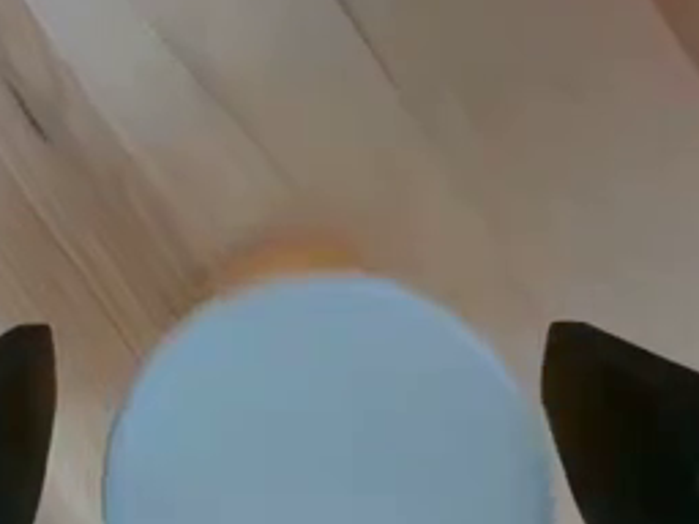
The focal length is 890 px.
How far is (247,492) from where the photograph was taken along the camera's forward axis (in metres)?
0.088

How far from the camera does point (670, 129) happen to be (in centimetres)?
15.7

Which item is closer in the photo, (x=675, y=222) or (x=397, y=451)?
(x=397, y=451)

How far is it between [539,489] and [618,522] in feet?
0.034

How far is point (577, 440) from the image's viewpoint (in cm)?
10.3

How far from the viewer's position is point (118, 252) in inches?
5.85

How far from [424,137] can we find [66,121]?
0.061m

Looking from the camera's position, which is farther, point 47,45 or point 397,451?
point 47,45

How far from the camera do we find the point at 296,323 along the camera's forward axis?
0.283 feet

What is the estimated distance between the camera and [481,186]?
0.506 feet

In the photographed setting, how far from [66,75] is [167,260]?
36mm

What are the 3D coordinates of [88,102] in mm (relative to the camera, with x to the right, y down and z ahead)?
(-44, -27, 144)

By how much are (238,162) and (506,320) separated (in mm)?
53

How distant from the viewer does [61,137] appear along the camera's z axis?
145 millimetres

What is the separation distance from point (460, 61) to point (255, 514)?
90 millimetres

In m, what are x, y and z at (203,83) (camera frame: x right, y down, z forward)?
(-0.025, -0.030, 0.146)

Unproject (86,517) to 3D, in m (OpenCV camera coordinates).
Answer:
(-0.047, 0.045, 0.154)

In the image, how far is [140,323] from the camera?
5.93 inches

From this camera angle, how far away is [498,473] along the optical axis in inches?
3.58

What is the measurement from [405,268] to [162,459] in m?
0.075
